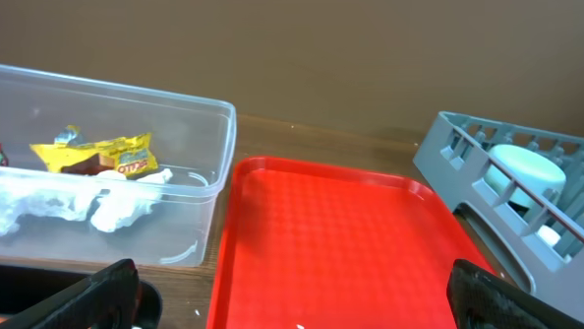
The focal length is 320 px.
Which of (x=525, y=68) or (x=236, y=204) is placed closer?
(x=236, y=204)

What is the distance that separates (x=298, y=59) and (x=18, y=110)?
40.1cm

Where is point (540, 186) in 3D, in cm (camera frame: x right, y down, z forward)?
(33.0, 2.9, 41.6)

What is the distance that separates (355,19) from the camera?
0.54 meters

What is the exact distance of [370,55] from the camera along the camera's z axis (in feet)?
1.87

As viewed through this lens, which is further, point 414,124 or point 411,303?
point 414,124

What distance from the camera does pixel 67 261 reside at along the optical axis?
272 mm

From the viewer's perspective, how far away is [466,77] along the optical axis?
1.973ft

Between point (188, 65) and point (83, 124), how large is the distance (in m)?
0.23

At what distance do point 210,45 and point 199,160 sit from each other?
0.24 m

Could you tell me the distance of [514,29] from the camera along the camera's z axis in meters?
0.56

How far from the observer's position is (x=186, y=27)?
1.730 ft

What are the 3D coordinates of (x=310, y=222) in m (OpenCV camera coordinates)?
(0.022, 0.069, 0.381)

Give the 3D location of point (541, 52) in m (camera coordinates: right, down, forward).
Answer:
(0.469, -0.210, 0.586)

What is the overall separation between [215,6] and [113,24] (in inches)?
6.69

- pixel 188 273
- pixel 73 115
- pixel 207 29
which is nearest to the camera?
pixel 188 273

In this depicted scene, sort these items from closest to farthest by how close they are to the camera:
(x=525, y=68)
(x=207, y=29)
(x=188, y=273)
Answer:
(x=188, y=273) → (x=207, y=29) → (x=525, y=68)

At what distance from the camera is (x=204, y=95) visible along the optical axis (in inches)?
23.13

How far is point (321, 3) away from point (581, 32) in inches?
19.17

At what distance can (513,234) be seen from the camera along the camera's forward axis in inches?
14.13

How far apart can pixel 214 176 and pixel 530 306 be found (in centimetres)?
38.2

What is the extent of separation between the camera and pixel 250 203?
0.39 m

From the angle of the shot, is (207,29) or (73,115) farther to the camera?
(207,29)
